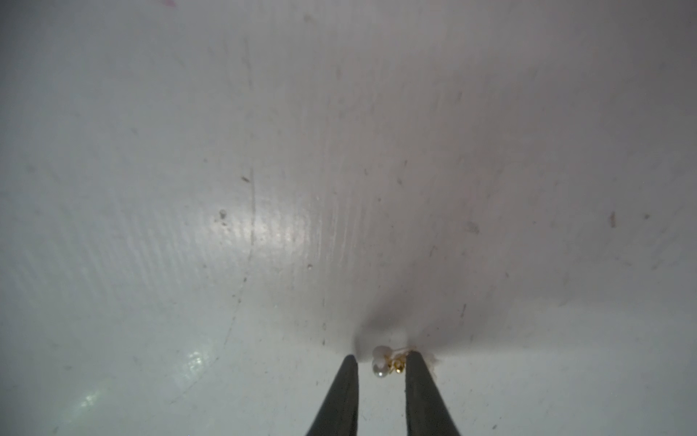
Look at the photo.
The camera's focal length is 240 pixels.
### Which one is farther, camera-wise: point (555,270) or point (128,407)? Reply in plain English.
Looks like point (128,407).

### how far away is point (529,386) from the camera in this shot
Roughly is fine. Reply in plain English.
About 11 centimeters from the camera.

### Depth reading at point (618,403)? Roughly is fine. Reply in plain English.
Estimated at 12 centimeters.

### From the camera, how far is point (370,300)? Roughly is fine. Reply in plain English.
About 9 centimeters.

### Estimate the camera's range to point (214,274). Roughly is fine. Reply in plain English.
That's 8 centimeters.

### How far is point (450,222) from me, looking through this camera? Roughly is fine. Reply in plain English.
The depth is 7 centimeters.

